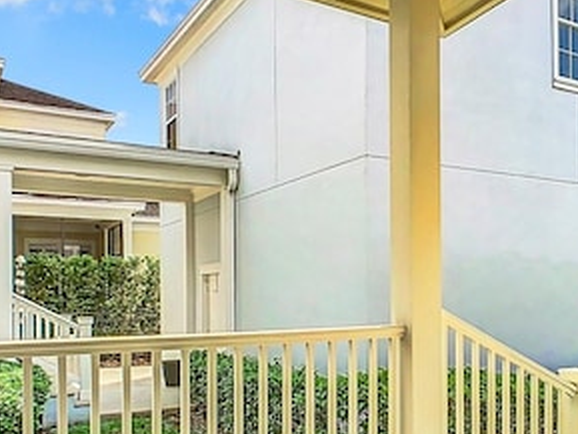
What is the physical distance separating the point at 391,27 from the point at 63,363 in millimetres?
2815

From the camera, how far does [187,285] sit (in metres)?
10.8

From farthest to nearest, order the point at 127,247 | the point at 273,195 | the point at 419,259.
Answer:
the point at 127,247
the point at 273,195
the point at 419,259

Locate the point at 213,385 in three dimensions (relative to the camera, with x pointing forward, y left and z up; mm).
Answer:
(3492, 417, -944)

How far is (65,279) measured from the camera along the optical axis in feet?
46.3

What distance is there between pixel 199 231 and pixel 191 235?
0.16 meters

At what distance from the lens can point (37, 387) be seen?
6533mm

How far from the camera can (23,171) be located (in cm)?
813

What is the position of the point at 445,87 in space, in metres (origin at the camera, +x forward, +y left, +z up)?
(7.07, -1.73, 1.39)

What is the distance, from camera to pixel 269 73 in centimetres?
858

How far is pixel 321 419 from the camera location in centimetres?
637

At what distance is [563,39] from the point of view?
794cm

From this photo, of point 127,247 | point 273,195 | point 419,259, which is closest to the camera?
point 419,259

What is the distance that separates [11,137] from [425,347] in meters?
5.95

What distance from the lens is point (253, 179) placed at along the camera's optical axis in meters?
8.81

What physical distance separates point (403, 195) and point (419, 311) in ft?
2.38

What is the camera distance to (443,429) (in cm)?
388

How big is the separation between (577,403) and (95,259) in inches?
525

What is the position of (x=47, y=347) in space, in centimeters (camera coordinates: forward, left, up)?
(311, 115, -64)

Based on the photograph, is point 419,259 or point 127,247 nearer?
point 419,259

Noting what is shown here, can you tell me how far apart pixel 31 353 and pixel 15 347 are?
0.24 ft
